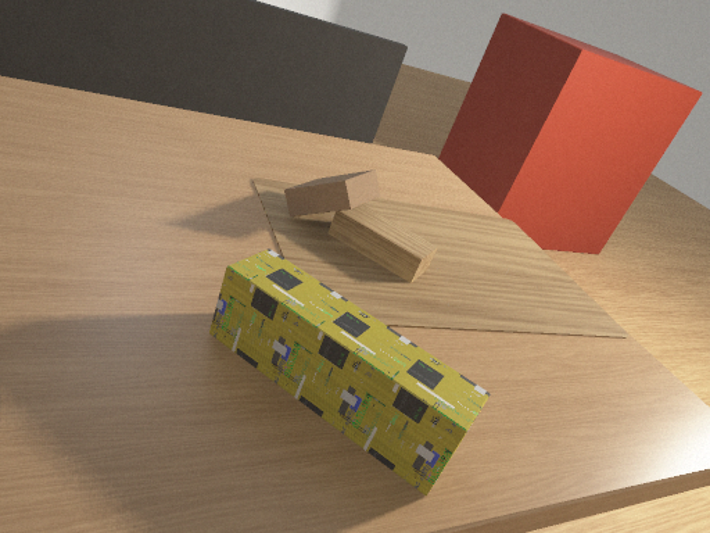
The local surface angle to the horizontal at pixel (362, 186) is 55°.
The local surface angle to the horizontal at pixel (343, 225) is 90°.
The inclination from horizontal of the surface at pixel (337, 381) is 90°.
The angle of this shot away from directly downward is 61°.
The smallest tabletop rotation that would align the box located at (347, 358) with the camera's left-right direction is 32°.
